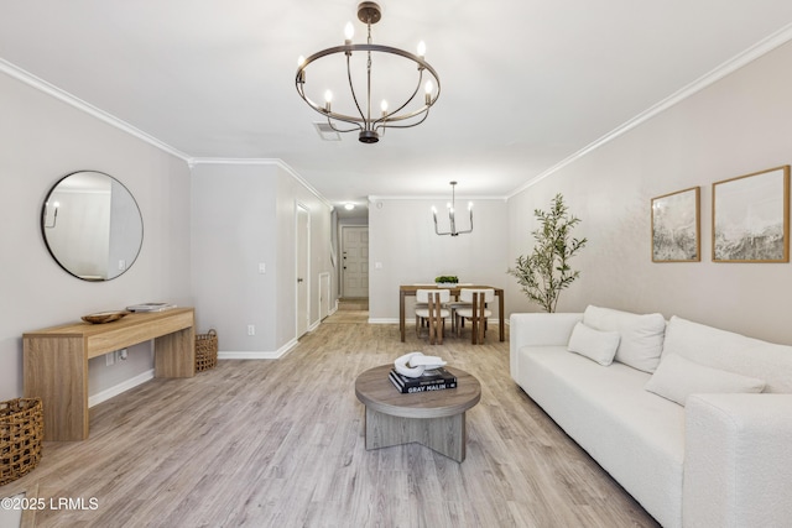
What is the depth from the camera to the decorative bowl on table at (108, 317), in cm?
273.8
